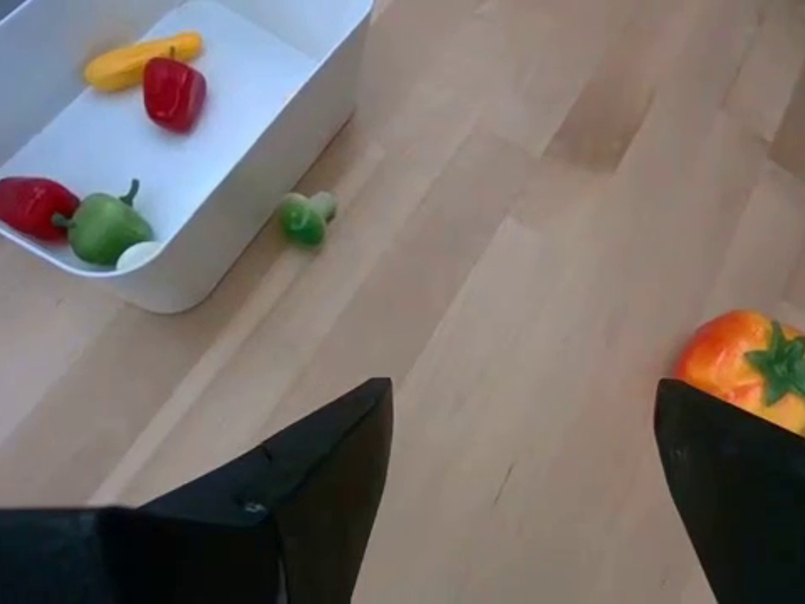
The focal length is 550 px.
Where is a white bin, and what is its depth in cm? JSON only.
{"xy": [25, 124], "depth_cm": 28.0}
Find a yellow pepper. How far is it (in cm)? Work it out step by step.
Position in the image: (114, 67)
Edge pixels: (85, 80), (201, 41)
Size in the image = sqrt((201 - 85)^2 + (80 - 41)^2) = 122 px
Physical size ≈ 6.5 cm
Distance from the camera = focal length * physical size / size in the image = 550 * 6.5 / 122 = 29.3 cm
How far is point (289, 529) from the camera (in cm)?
6.3
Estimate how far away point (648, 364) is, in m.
0.33
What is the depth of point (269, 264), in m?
0.30
